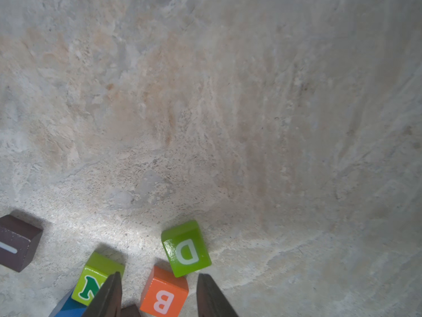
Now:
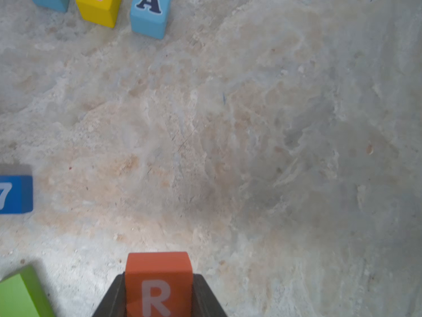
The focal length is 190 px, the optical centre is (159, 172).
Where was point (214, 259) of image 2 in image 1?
[100, 87]
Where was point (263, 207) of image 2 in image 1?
[156, 10]
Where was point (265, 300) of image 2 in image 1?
[167, 132]
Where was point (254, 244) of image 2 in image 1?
[148, 61]
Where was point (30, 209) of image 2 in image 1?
out of view
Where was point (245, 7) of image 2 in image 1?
out of view
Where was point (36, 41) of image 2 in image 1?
out of view
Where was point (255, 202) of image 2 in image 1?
[144, 4]
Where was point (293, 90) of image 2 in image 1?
out of view
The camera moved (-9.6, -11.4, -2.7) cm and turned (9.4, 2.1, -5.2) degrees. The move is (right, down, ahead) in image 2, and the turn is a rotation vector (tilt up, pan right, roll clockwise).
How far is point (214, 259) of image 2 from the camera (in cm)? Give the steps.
In image 1: (100, 87)
Lens distortion: small, but non-square pixels can throw off triangulation
Estimated depth ≈ 17.5 cm
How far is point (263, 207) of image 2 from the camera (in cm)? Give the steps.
In image 1: (156, 10)
Lens distortion: small, but non-square pixels can throw off triangulation
Estimated depth ≈ 17.7 cm
